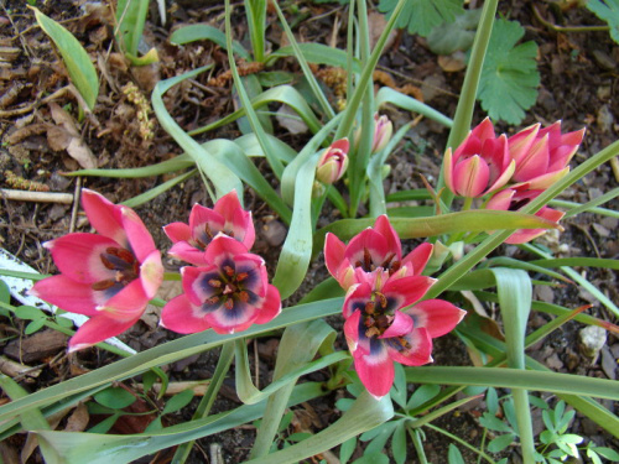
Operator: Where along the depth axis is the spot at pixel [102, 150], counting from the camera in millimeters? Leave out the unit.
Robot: 425
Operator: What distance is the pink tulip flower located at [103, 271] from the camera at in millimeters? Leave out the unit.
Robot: 294
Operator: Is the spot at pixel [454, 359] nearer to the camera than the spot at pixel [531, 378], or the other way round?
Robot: spot at pixel [531, 378]
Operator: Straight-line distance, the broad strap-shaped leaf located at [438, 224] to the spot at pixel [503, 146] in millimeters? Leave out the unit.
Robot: 46
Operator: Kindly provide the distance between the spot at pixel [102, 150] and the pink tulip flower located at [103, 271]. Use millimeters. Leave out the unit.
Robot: 148
